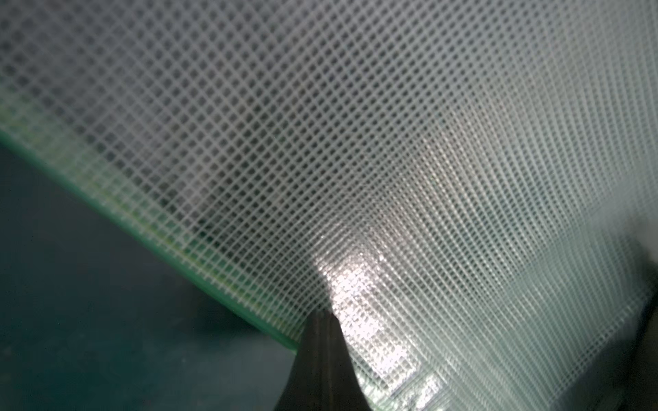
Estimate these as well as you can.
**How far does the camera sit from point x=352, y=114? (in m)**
About 0.077 m.

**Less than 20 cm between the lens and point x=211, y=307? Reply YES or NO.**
YES.

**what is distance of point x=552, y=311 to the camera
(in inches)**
About 4.7 in.

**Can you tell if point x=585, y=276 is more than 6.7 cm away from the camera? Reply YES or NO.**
YES.

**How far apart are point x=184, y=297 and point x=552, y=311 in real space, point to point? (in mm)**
About 176 mm.

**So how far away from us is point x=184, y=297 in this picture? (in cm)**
About 8.6 cm.

